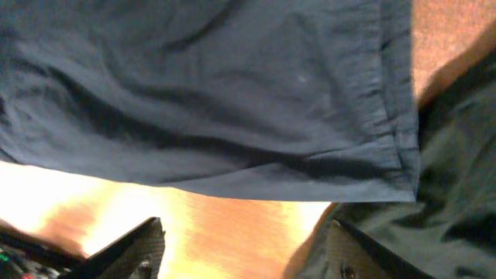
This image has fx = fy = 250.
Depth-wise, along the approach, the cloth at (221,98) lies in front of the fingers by 0.175 m.
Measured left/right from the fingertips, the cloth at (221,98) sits 0.026 m to the left.
